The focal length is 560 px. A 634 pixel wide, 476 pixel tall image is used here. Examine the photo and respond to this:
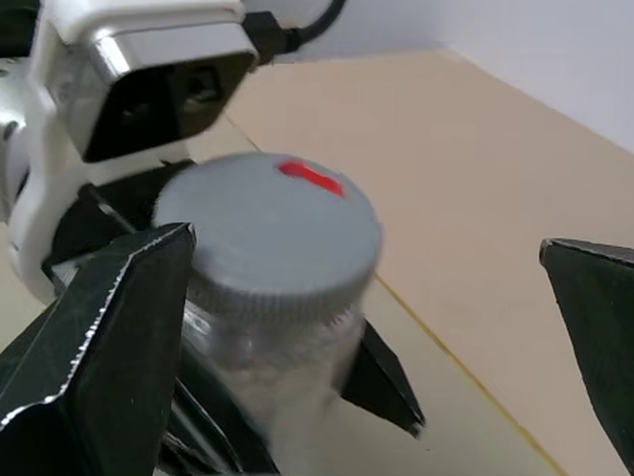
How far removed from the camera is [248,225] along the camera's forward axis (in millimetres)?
121

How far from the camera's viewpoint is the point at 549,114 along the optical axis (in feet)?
2.358

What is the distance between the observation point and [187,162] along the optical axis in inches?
6.81

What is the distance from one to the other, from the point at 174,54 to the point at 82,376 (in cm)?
8.3

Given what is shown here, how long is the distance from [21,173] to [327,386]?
0.115 m

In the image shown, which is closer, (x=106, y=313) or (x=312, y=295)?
(x=106, y=313)

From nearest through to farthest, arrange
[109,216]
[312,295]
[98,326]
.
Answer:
[98,326] → [312,295] → [109,216]

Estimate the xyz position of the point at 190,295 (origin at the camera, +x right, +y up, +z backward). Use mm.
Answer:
(-25, -11, -114)

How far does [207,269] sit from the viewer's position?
109 millimetres

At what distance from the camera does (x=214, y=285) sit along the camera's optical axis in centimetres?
10.7

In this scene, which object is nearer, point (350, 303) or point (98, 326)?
point (98, 326)

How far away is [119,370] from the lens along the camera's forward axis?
6.9 cm

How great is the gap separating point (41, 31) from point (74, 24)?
1.3 cm

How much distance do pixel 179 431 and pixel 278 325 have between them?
0.032 metres

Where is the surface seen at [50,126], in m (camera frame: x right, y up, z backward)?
(-0.066, 0.027, -0.137)

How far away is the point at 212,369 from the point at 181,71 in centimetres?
6.7

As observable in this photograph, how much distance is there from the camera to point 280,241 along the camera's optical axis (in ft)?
0.385

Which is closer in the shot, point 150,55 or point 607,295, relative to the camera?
point 607,295

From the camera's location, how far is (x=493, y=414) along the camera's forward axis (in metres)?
0.327

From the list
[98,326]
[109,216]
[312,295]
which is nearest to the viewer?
[98,326]

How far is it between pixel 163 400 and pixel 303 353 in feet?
0.129

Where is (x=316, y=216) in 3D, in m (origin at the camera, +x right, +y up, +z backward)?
(0.000, 0.005, -0.126)

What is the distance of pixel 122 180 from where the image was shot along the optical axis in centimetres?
16.1
